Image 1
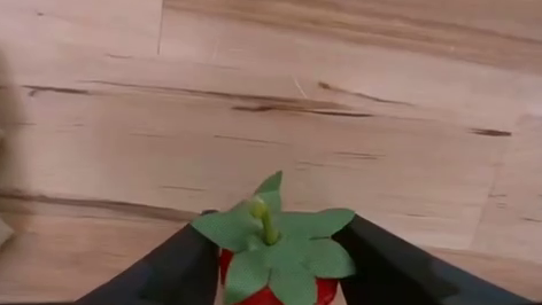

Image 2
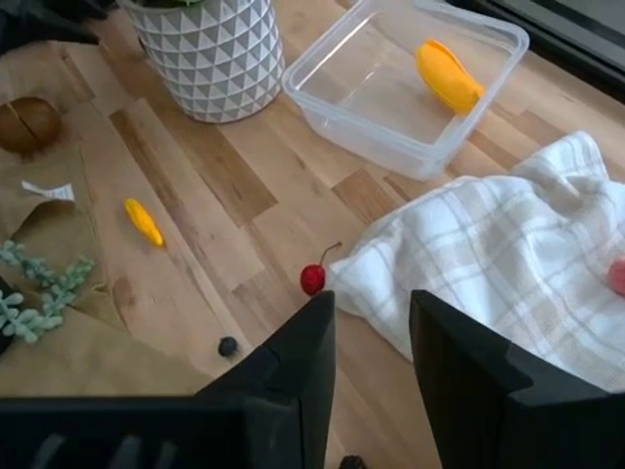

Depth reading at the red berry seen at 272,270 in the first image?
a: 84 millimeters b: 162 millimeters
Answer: a
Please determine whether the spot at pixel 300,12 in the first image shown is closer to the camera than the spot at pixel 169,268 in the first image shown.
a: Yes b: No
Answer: b
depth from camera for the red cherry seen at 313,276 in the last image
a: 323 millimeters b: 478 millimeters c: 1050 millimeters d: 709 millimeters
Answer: a
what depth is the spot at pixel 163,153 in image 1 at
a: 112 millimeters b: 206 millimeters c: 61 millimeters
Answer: a
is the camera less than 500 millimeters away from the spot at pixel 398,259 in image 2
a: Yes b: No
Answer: a
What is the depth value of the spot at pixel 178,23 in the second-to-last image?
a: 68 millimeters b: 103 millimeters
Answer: b
